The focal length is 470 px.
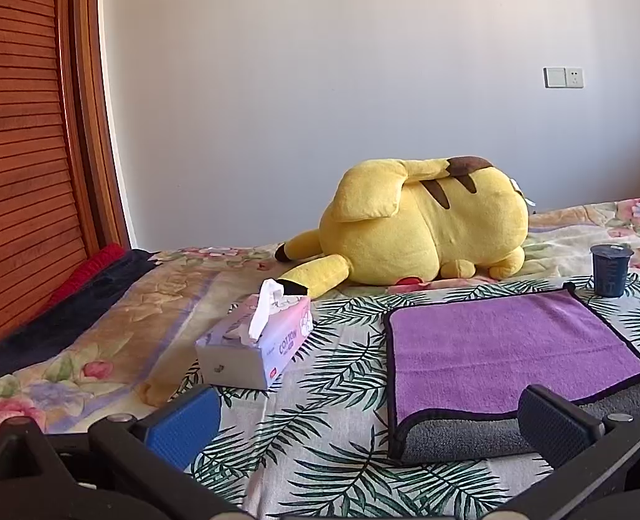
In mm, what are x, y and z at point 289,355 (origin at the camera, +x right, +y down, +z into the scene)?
(-36, 111, 535)

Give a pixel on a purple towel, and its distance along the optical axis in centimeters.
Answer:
(498,347), 48.6 centimeters

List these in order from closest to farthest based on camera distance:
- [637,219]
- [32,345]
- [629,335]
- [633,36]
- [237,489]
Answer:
[237,489], [629,335], [32,345], [637,219], [633,36]

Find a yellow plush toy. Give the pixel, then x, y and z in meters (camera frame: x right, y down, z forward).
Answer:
(424, 230), at (0.177, -0.052, 0.776)

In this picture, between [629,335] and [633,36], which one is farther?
[633,36]

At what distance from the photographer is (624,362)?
0.40m

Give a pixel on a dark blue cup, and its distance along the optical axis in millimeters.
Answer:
(611, 269), 555 millimeters

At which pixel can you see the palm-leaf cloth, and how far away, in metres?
(330,398), 0.439 metres

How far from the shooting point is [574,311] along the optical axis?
0.54 metres

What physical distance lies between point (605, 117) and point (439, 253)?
52.47 inches

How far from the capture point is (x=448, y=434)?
0.33 m

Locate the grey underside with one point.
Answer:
[492,431]

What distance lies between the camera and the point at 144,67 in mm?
1745

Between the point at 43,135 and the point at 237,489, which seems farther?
the point at 43,135

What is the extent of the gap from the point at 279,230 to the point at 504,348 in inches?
57.24

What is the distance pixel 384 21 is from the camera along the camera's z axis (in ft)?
5.20

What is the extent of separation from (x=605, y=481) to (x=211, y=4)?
197.2cm

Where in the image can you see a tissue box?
[259,342]

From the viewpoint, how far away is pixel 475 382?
0.43 metres

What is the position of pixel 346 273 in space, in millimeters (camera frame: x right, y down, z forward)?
(44, 22, 771)

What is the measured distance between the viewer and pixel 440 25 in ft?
5.12

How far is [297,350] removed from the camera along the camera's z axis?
566 mm

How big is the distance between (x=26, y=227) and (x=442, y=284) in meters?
0.74
